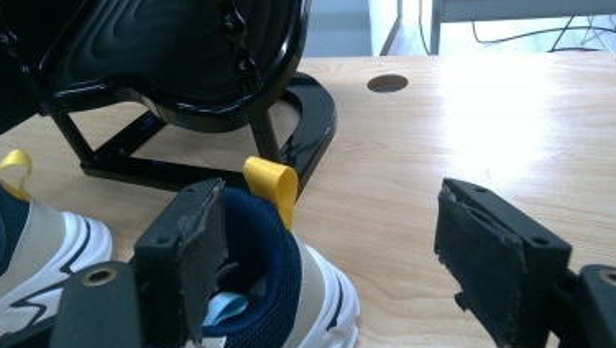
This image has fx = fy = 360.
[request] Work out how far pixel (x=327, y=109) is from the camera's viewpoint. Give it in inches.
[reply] About 15.6 in
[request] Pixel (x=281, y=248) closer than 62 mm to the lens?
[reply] No
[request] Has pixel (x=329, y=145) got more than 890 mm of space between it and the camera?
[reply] No
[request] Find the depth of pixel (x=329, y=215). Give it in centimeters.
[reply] About 28.9 cm
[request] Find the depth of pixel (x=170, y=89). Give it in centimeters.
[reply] About 26.5 cm
